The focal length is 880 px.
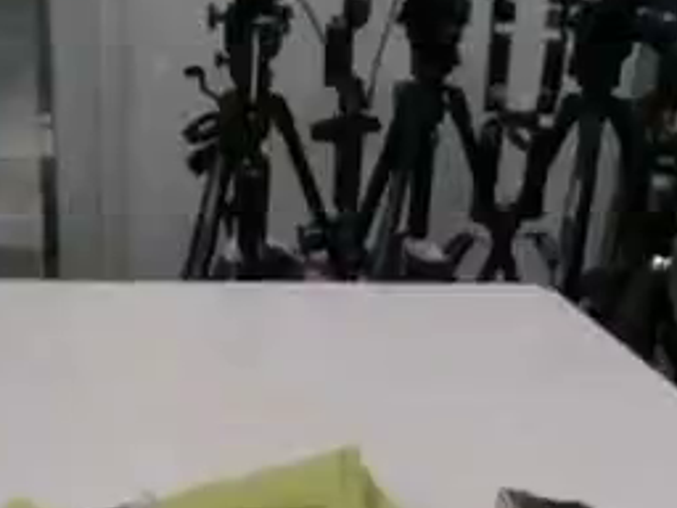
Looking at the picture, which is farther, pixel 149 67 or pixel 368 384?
pixel 149 67

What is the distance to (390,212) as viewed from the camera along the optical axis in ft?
4.32

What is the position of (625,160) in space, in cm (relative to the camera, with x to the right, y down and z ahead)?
(44.6, -14.3, 139.3)

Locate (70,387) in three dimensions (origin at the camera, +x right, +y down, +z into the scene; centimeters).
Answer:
(-15.3, 7.6, 49.0)

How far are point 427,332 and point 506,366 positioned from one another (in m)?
0.07

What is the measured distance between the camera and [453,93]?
1.33 metres

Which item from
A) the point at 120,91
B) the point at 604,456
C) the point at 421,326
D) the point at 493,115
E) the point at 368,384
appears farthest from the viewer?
the point at 120,91

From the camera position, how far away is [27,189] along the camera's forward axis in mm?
1228

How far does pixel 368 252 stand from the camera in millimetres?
1314

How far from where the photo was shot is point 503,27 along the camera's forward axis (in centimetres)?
141.4

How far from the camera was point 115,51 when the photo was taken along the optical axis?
63.73 inches

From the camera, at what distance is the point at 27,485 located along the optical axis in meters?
0.39

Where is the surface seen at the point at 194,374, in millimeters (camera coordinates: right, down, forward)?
(-87, 73, 522)

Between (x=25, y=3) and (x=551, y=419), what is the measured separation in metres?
1.20

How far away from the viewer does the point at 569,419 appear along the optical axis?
1.613ft

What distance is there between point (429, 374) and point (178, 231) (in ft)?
4.02

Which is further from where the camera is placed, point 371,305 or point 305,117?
point 305,117

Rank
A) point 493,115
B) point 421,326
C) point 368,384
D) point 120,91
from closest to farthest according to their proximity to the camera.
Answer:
1. point 368,384
2. point 421,326
3. point 493,115
4. point 120,91

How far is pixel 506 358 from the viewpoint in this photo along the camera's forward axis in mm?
579

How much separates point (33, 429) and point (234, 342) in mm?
165

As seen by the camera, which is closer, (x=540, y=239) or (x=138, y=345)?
(x=138, y=345)

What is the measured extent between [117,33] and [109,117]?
15.1 centimetres

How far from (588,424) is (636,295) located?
2.801 feet
